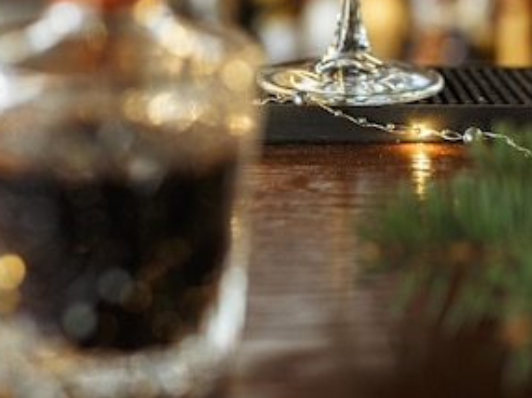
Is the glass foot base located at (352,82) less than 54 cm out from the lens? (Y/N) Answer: N
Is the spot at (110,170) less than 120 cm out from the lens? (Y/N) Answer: Y
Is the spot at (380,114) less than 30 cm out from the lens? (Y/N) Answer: N
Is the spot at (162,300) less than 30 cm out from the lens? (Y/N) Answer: N
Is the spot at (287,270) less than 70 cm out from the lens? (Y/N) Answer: Y
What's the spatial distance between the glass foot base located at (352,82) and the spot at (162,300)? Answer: approx 241 mm
